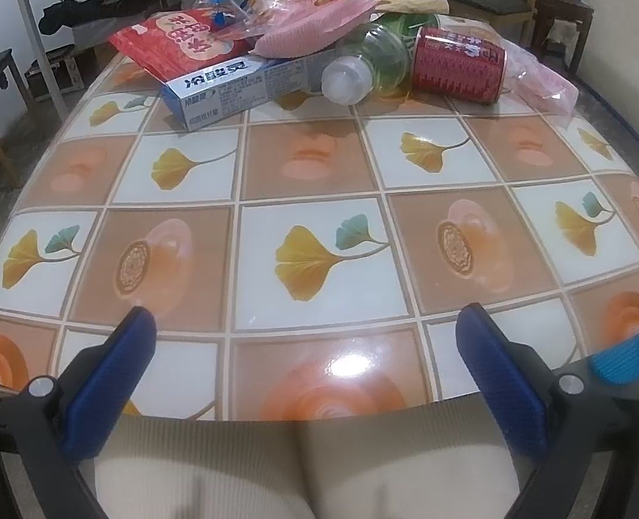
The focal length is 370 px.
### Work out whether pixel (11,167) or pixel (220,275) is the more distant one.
pixel (11,167)

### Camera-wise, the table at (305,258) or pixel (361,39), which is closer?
table at (305,258)

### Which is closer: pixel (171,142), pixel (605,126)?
pixel (171,142)

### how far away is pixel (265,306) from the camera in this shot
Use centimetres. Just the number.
20.0

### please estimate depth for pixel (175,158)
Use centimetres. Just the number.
28.1

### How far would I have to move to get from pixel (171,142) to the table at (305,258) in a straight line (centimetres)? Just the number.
17.5

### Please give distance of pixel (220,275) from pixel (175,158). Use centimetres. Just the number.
12.9

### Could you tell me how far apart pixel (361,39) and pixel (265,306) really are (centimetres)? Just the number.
24.8

